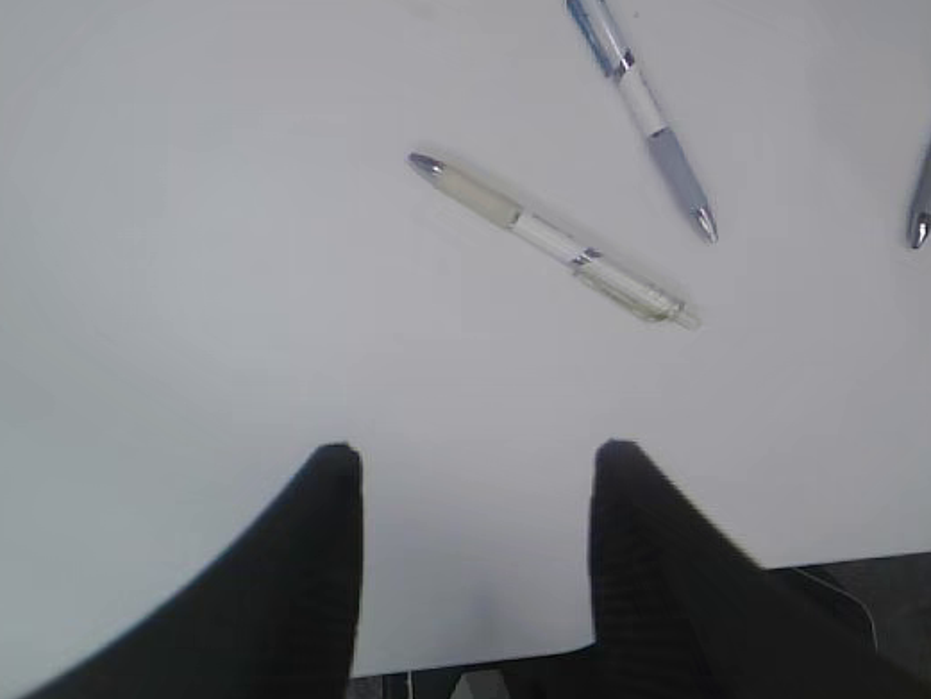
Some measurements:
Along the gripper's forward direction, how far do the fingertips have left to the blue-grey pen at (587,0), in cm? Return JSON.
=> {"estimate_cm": 31.7}
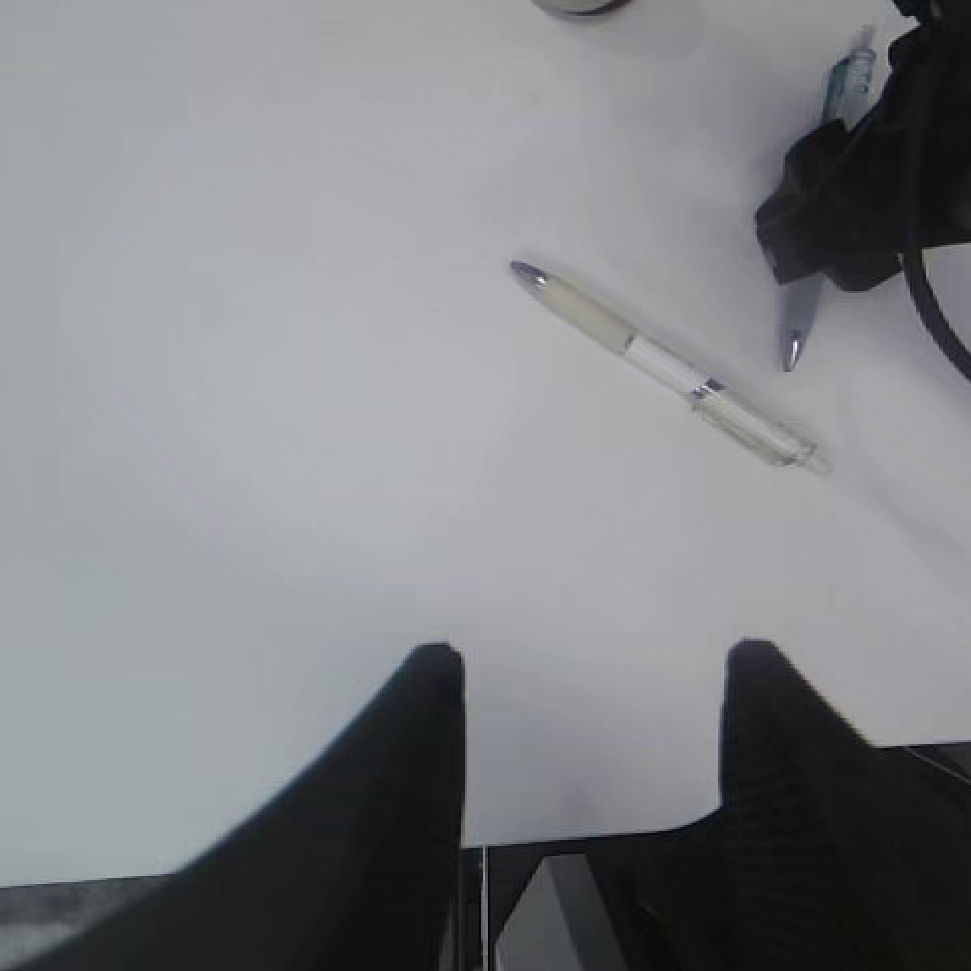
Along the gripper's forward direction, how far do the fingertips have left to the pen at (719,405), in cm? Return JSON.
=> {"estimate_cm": 26.2}
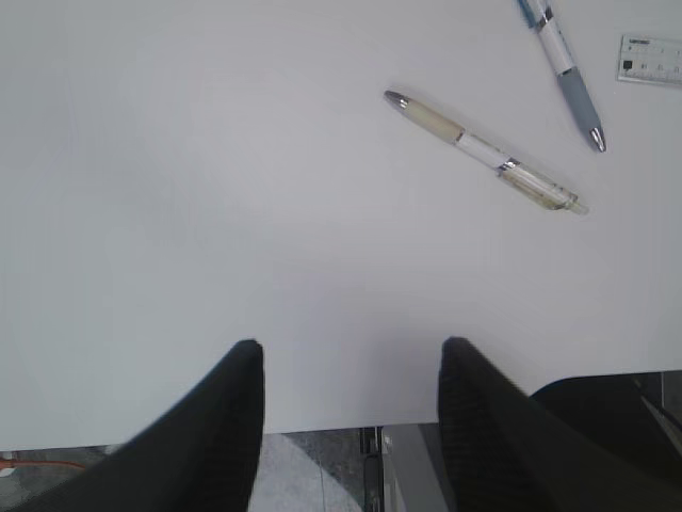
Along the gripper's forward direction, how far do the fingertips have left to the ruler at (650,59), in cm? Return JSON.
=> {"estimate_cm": 25.4}
